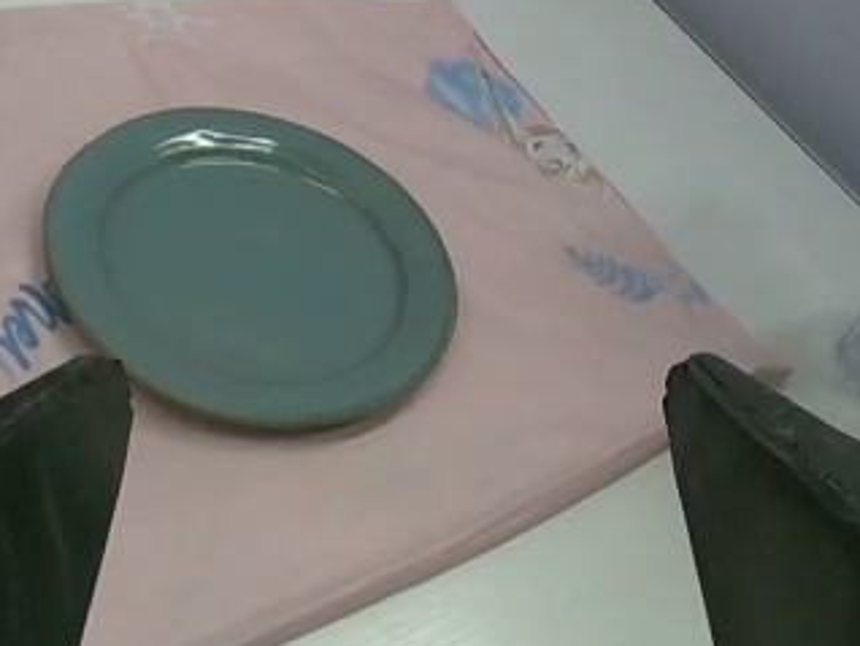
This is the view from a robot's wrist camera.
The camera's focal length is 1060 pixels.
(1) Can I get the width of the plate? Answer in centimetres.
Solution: 21.8
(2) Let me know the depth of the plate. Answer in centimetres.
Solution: 56.0
